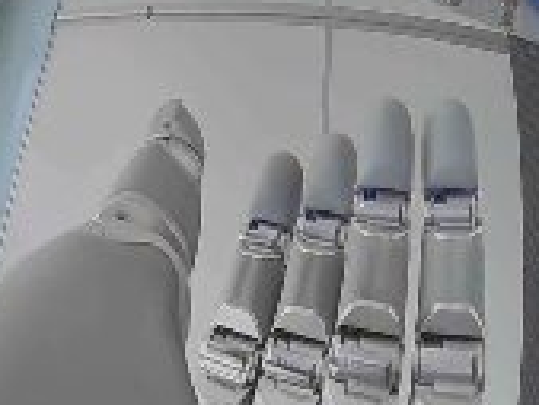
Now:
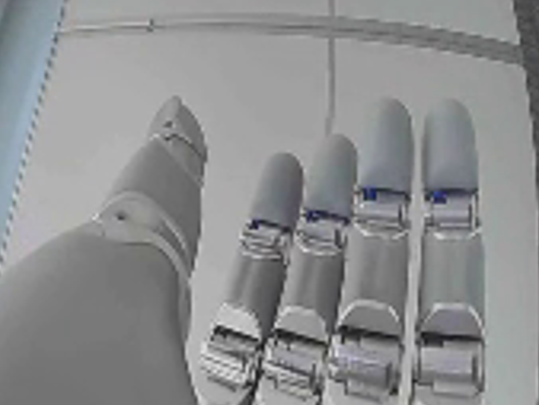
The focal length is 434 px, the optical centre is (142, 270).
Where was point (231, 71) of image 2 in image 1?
[227, 60]
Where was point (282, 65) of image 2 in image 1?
[278, 54]
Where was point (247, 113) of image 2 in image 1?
[243, 101]
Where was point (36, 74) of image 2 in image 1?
[34, 62]
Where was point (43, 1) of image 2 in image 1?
out of view
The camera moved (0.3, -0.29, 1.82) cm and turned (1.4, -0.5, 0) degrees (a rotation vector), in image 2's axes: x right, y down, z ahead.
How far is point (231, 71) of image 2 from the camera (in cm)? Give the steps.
Match in image 1: (227, 60)
Lens distortion: too large to triangulate
Depth ≈ 112.9 cm
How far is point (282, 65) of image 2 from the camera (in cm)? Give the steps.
Match in image 1: (278, 54)
Lens distortion: too large to triangulate
Depth ≈ 107.8 cm
